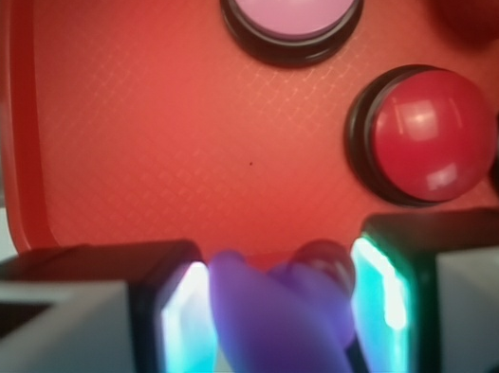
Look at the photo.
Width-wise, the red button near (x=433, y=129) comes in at 7.2cm.
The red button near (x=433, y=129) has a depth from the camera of 16.5cm.
